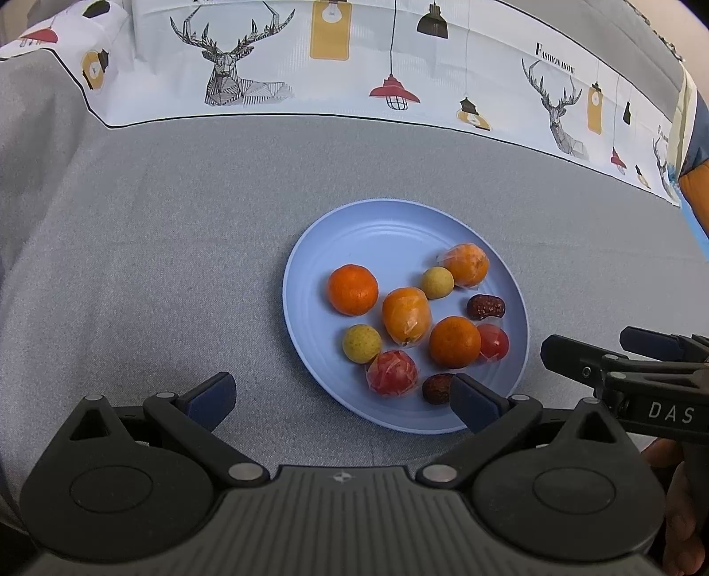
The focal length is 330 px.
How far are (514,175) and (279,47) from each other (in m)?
0.391

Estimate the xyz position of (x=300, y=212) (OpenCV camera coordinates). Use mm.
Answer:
(-42, -75, 295)

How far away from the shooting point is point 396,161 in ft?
1.184

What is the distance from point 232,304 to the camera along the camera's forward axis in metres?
0.237

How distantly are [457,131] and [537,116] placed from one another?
0.237 meters

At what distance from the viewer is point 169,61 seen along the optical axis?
0.354 metres

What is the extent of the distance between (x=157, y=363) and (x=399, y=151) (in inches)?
13.48

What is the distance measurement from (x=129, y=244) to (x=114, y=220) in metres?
0.040

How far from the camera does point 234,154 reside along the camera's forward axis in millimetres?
321

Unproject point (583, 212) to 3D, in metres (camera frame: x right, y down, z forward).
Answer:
(0.370, -0.128, 0.405)

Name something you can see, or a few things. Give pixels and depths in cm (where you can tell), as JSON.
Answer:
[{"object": "orange cushion", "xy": [695, 186]}, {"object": "light blue plate", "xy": [381, 230], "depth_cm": 28.9}]

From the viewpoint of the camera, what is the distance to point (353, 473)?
61 mm

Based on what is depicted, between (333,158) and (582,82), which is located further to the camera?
(582,82)

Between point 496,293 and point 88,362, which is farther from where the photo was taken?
point 496,293

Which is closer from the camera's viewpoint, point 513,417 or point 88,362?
point 513,417

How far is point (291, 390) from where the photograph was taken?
21.3 cm

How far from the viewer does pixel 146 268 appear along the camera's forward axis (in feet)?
0.774

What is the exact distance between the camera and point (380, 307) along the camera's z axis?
0.253m
